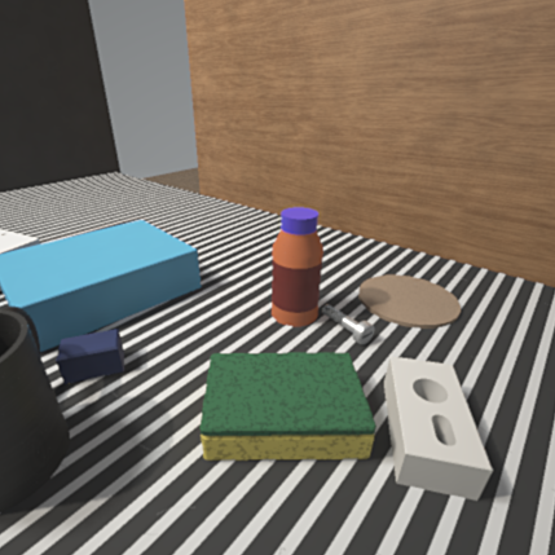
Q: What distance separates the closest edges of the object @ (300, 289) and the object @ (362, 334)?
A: 0.4 cm.
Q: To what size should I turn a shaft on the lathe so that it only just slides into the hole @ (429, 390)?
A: 2.0 cm.
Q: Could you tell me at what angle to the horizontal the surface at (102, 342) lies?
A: 1 degree.
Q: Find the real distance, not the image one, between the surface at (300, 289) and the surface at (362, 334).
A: 6.2 cm.
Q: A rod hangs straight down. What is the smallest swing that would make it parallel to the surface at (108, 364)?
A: 0 degrees.
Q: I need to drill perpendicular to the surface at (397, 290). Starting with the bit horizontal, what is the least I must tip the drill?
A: 90 degrees.
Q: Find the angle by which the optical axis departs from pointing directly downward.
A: 62 degrees.
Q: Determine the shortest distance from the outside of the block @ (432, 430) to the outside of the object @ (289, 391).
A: 1.4 cm.
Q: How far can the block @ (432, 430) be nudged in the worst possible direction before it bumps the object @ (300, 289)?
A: 8.4 cm.
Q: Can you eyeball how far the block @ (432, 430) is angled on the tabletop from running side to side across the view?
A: 80 degrees.
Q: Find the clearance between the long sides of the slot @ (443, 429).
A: 1.0 cm.
